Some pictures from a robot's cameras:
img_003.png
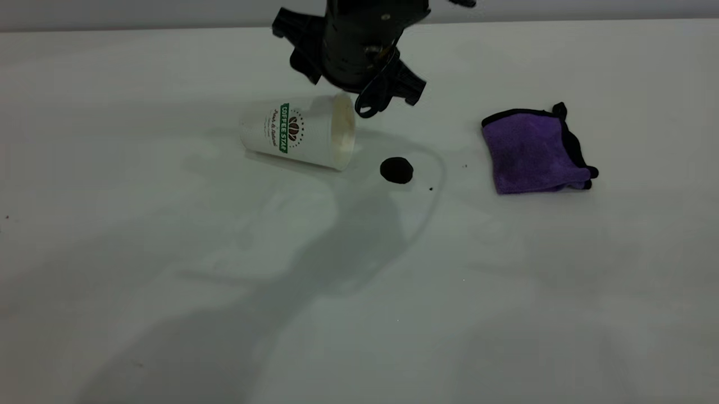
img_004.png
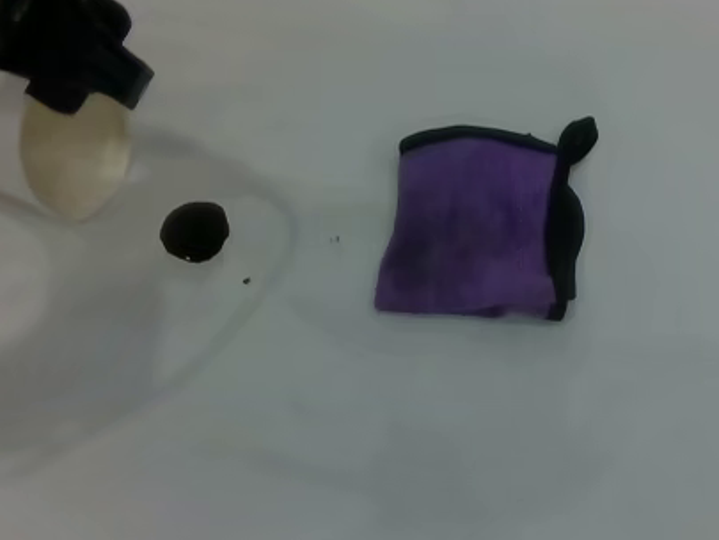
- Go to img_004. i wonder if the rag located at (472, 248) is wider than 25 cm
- No.
